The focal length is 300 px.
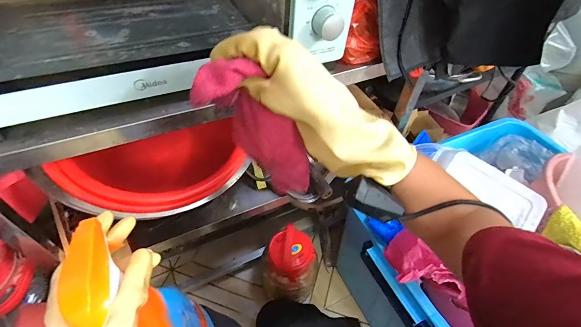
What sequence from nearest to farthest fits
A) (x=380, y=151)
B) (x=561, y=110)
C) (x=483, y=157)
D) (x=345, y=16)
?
(x=380, y=151), (x=345, y=16), (x=483, y=157), (x=561, y=110)

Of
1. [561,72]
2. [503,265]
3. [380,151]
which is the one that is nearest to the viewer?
[503,265]

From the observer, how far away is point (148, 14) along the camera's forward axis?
55.3 cm

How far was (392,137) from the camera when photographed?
1.084 ft

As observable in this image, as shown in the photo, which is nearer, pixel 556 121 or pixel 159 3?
pixel 159 3

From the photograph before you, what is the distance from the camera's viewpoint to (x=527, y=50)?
18.20 inches

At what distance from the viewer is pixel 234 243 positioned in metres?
1.003

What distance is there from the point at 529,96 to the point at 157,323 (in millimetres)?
1536

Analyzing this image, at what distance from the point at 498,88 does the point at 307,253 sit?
100.6 cm

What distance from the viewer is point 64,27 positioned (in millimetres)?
505

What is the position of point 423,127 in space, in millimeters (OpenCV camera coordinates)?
(454, -124, 1042)

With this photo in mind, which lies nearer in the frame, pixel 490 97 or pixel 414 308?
pixel 414 308

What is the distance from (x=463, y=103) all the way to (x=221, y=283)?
1.234 metres

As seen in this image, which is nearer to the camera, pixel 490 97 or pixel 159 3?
pixel 159 3

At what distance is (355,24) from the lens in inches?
20.07

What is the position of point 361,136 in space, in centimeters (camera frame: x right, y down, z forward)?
(7.6, -2.8, 32.4)

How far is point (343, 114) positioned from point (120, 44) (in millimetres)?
388

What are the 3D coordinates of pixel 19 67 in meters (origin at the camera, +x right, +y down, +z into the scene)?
(-0.374, -0.132, 0.419)

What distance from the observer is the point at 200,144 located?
0.616m

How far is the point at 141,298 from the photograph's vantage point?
0.265 meters

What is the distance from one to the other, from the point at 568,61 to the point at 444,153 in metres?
1.196

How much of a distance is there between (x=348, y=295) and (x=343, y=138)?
2.480 ft

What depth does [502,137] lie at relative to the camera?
0.898m
